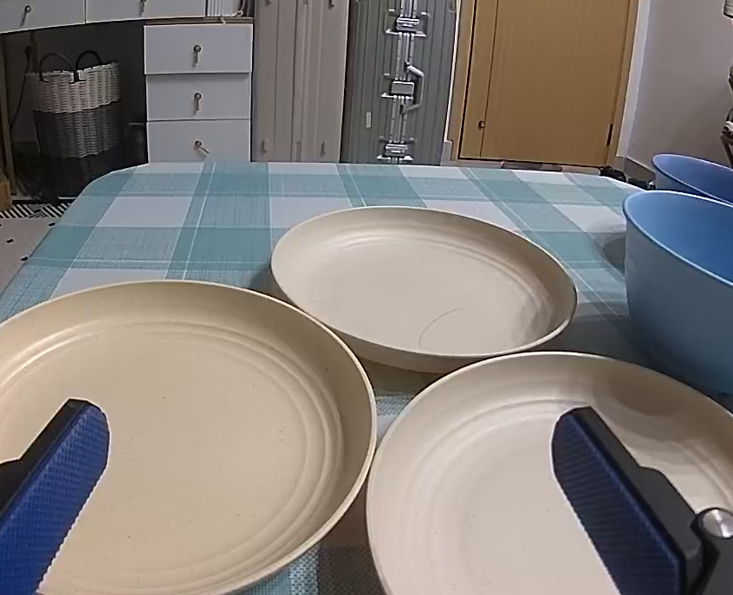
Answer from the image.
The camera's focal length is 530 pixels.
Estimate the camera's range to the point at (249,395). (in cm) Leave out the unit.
29.4
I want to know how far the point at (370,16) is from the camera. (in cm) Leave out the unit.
169.3
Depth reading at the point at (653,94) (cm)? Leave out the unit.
267.8
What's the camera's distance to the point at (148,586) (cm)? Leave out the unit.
18.1
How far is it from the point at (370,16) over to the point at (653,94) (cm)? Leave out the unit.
199.8
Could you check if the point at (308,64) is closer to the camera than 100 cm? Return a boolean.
false
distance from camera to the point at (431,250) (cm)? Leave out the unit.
47.6
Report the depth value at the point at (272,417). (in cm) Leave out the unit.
28.4
